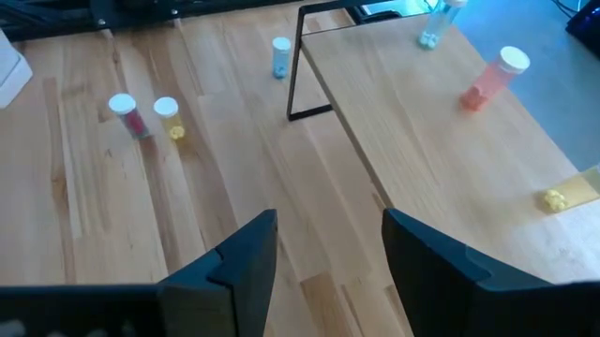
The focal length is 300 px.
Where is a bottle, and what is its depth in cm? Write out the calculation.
Location: (513, 62)
Edges: (484, 70), (502, 88)
Size in the image = √((502 - 484)² + (88 - 70)²) = 25 px
True size ≈ 2.3 cm
Depth = focal length · true size / size in the image = 300 · 2.3 / 25 = 27.6 cm
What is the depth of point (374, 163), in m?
0.264
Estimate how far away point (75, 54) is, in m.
0.449
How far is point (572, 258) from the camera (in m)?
0.250
